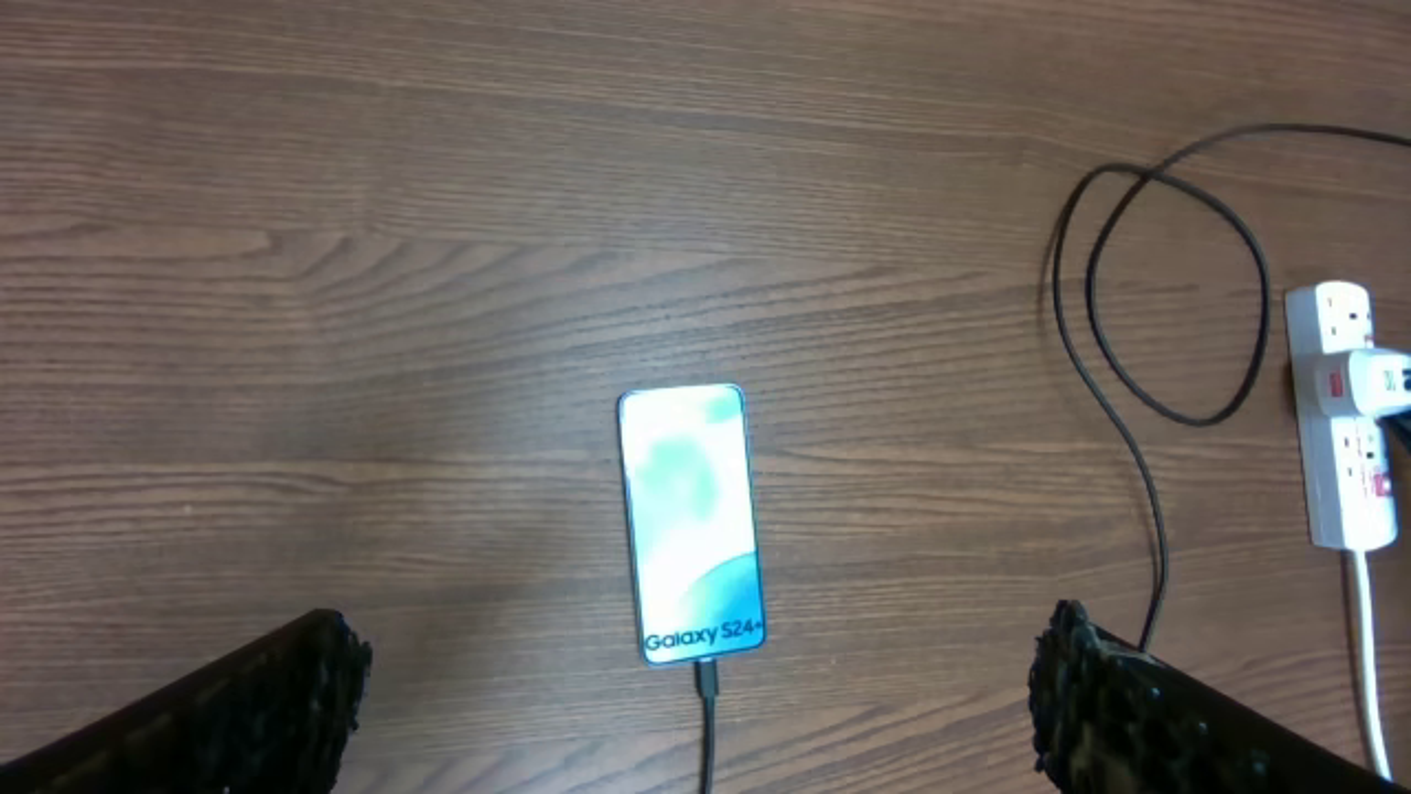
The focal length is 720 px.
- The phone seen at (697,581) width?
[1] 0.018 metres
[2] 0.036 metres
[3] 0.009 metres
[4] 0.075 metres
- 4
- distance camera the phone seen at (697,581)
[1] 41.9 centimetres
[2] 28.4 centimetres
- 1
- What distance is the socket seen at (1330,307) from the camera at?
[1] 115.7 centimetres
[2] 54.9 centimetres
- 2
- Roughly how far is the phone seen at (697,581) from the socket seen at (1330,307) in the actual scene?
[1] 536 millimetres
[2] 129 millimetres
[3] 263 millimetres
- 1
